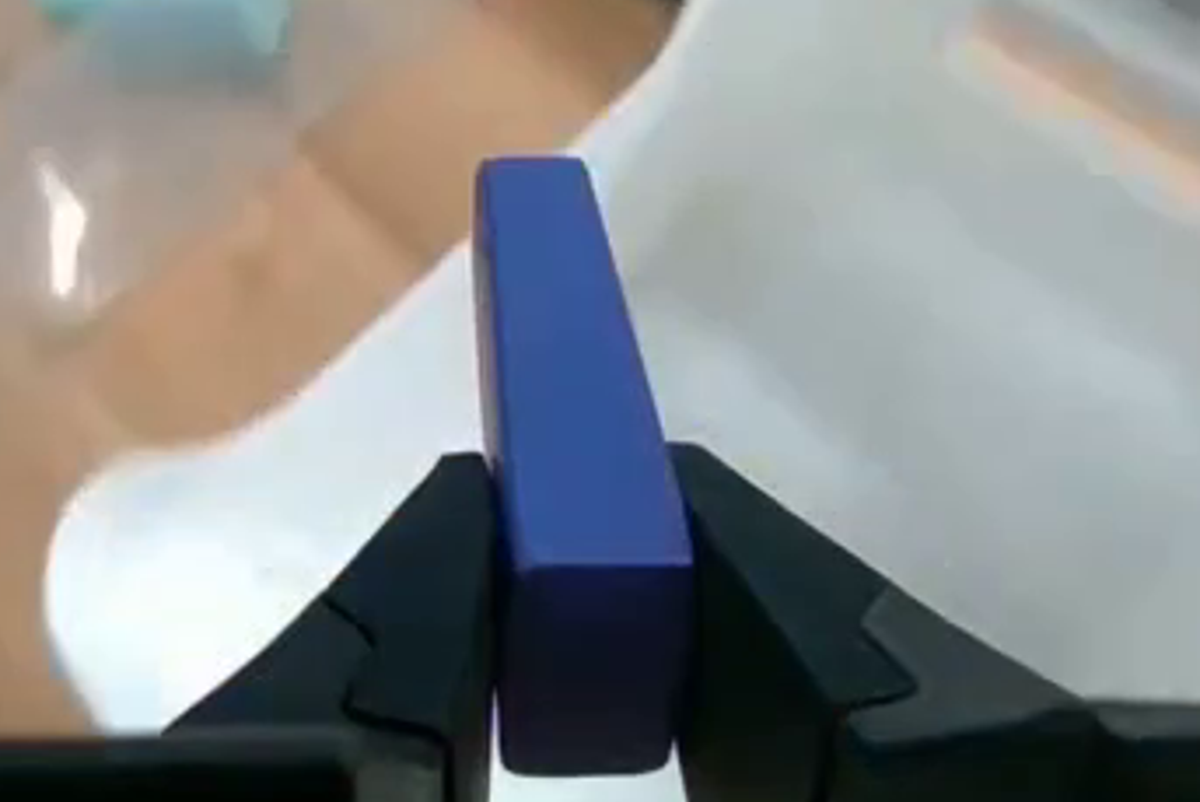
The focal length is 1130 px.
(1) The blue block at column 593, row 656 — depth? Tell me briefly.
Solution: 8.4 centimeters, roughly.
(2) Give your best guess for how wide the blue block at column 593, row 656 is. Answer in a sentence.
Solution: I'd say 1.4 centimeters.
